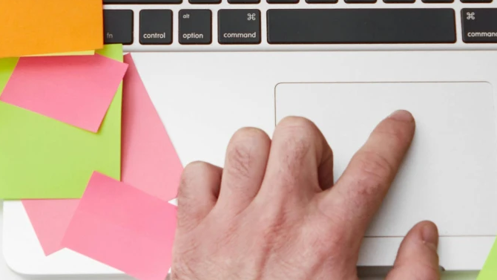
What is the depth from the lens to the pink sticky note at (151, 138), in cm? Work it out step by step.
Edges: (130, 55), (128, 184)
True size across the line of sight ≈ 7.6 cm
Size in pixels = √((130 - 128)² + (184 - 55)²) = 129 px
Focal length ≈ 1250 px
Distance = focal length × true size / size in pixels = 1250 × 7.6 / 129 = 73.6 cm
